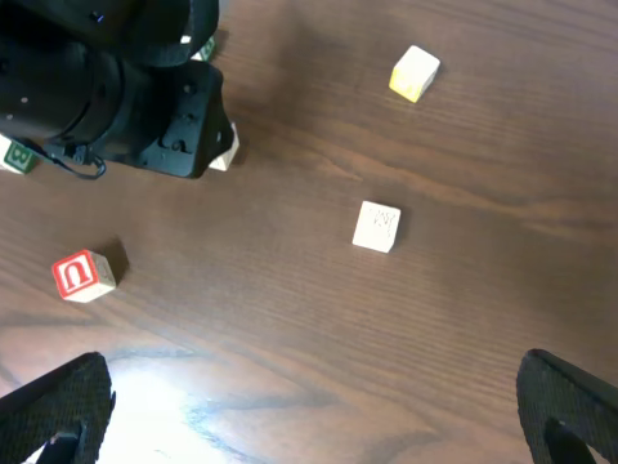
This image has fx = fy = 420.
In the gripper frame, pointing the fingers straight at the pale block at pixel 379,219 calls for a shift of 54 mm right and 57 mm down.
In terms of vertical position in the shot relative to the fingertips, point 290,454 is further down.
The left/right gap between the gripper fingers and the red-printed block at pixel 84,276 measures 173 mm left.
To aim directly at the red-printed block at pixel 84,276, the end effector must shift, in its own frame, down.
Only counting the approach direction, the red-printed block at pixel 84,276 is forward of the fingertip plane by 203 mm.
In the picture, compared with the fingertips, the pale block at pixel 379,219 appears higher.
